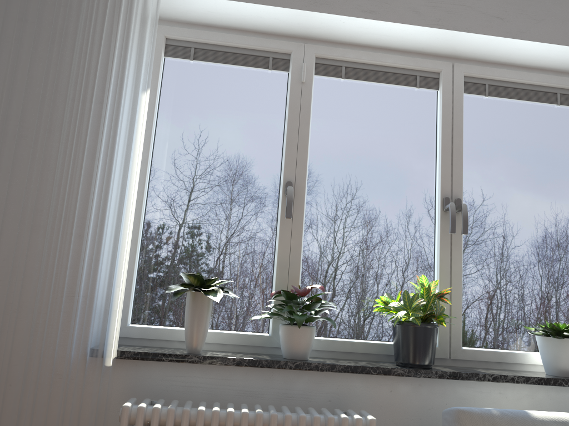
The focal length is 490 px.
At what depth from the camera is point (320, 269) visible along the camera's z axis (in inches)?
89.0

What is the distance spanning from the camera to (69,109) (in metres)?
1.91

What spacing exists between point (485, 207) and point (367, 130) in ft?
2.26

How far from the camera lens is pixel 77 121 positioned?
6.29ft

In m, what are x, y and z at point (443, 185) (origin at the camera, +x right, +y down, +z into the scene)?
(0.76, -0.17, 2.36)

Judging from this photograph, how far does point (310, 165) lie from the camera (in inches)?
92.1

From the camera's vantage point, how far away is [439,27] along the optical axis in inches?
88.9

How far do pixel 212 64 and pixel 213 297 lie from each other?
3.84 ft

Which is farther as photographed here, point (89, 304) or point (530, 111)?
point (530, 111)

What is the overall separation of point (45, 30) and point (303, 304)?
4.94 ft

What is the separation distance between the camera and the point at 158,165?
2.26 m

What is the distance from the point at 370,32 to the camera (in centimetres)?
232

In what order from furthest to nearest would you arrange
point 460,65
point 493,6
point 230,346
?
point 460,65, point 493,6, point 230,346

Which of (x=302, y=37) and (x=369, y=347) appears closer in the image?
(x=369, y=347)

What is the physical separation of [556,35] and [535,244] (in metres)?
0.99

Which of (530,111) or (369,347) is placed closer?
(369,347)

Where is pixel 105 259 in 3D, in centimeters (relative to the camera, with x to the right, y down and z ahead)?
(-66, 14, 183)

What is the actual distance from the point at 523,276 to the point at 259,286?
1.27 meters

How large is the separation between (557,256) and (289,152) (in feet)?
4.60

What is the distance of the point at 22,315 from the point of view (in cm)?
176

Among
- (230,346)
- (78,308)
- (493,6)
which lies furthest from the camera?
(493,6)

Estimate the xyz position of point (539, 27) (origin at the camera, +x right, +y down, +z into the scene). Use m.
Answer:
(1.20, -0.92, 2.32)

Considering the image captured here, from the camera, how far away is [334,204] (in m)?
2.32
